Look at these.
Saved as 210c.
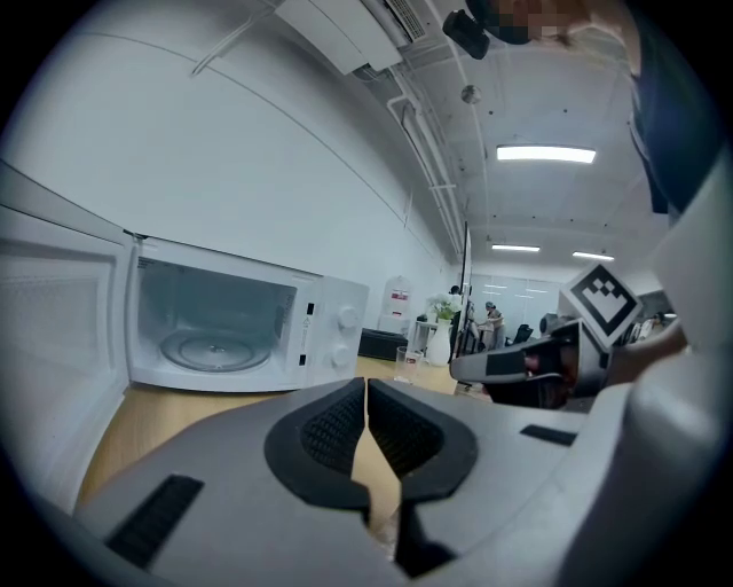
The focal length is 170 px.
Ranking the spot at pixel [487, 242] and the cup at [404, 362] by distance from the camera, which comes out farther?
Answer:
spot at pixel [487, 242]
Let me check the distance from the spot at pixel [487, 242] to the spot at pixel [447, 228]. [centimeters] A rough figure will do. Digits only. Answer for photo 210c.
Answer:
237
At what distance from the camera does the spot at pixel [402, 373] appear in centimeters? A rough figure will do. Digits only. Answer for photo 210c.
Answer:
48
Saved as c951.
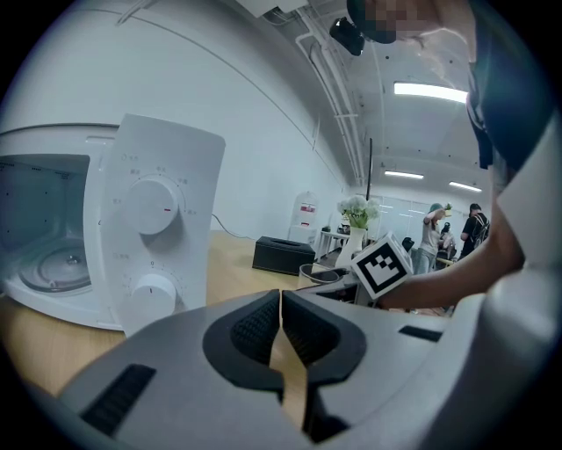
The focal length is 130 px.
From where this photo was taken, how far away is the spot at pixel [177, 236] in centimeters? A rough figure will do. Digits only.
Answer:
9
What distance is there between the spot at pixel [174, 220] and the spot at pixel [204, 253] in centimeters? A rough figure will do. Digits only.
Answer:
4
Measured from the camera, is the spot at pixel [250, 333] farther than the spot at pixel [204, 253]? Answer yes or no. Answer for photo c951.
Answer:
no
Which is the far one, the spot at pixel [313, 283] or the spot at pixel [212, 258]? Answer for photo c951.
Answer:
spot at pixel [212, 258]
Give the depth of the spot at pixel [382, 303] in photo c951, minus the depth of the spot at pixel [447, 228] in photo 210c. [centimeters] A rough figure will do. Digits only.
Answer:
-322
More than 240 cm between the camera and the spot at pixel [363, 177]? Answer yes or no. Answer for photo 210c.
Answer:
no
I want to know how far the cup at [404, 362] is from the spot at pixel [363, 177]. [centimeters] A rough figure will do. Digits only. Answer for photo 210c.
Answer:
178
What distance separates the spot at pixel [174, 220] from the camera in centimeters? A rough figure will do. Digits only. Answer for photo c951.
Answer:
9
